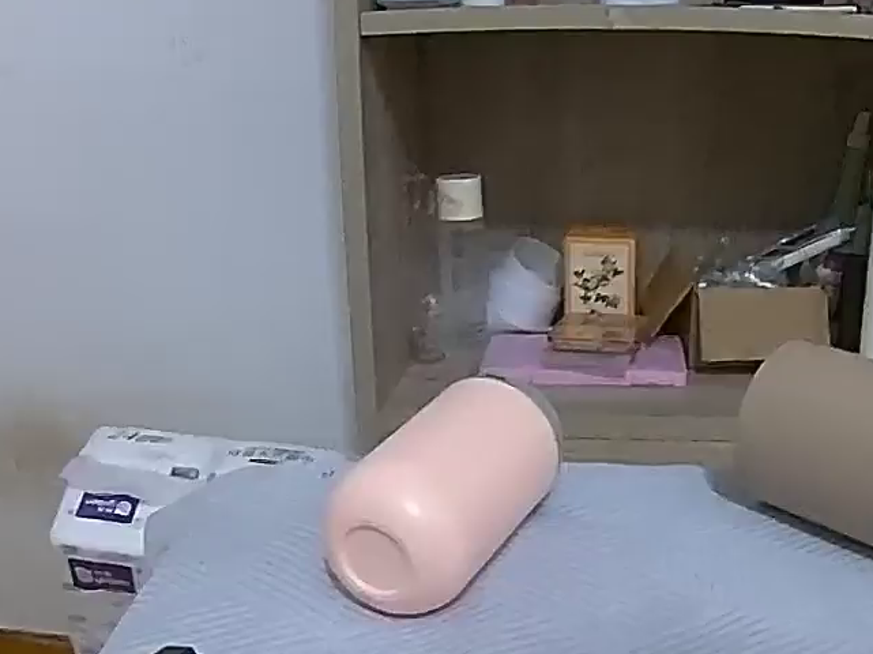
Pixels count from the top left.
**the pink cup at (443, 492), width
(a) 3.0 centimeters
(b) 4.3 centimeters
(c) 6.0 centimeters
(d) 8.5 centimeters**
c

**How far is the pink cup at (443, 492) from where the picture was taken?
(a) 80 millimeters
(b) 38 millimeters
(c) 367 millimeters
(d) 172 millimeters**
c

